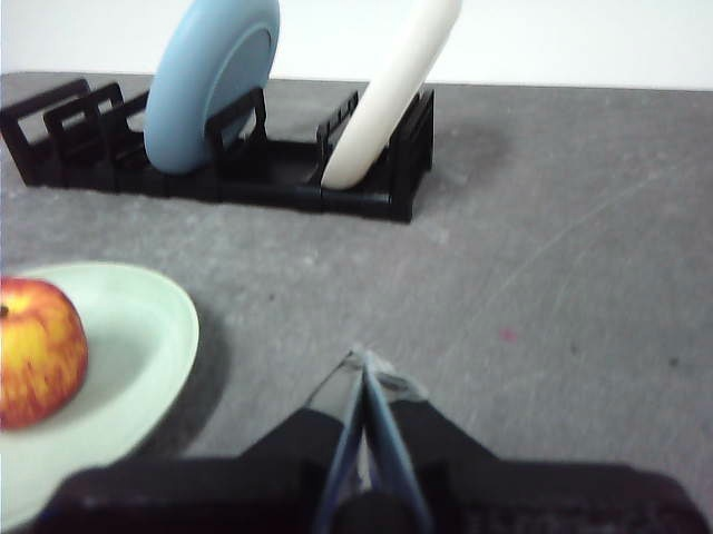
### Where in the image can you see an apple?
(38, 350)

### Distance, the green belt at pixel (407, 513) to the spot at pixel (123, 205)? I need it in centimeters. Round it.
This photo doesn't show any green belt.

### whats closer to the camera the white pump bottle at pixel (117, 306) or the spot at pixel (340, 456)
The camera can't see the white pump bottle from here.

